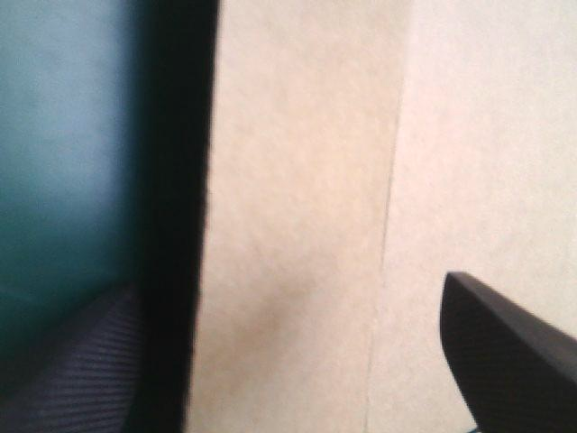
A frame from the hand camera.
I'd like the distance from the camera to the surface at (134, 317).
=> 115 mm
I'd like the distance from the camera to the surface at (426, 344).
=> 204 mm
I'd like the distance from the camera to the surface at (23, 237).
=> 102 mm
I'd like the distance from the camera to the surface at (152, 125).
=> 112 mm
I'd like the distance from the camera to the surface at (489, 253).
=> 220 mm
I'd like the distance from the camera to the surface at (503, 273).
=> 233 mm
